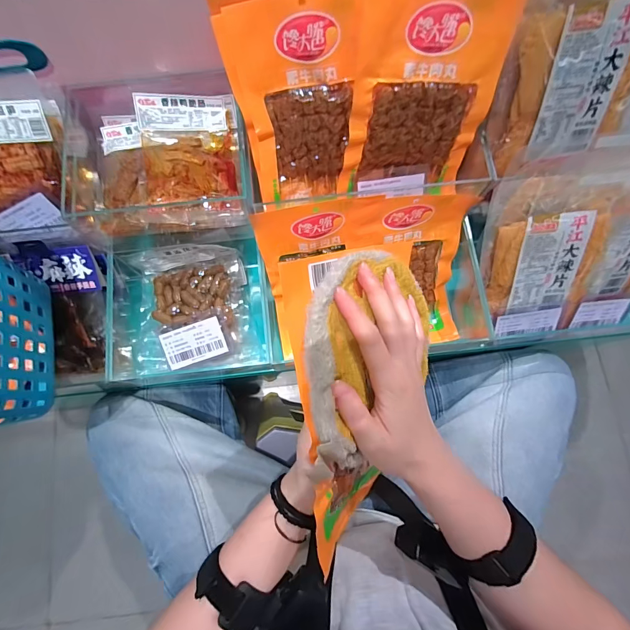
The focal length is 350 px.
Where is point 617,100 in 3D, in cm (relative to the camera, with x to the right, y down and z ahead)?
(34.2, -24.3, 42.3)

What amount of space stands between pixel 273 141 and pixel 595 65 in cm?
35.2

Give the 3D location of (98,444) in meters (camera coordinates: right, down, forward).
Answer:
(-0.318, 0.191, 0.499)

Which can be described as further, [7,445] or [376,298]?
[7,445]

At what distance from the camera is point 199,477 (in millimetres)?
464

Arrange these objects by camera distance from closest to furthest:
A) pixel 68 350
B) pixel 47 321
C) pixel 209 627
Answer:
1. pixel 209 627
2. pixel 47 321
3. pixel 68 350

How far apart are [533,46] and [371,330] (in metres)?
0.366

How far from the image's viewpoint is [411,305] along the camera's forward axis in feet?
1.030

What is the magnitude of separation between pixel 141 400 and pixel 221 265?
0.250 metres

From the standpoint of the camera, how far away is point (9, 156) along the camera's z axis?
394 mm

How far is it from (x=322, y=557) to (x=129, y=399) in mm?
408

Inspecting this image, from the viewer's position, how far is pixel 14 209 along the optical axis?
420mm

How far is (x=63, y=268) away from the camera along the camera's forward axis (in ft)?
1.461

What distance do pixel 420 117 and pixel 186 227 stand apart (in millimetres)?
308

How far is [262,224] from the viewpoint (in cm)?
44.1

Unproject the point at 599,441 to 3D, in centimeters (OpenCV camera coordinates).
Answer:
(77.2, 34.6, 99.1)

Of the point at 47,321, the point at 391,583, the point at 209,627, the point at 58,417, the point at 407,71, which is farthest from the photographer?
the point at 58,417

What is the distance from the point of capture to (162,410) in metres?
0.523

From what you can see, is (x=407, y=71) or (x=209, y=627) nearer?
(x=209, y=627)

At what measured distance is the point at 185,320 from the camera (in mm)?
495

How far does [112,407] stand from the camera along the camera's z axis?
0.529 meters

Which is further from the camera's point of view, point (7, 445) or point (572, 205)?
point (7, 445)

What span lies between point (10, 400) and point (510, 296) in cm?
61.2
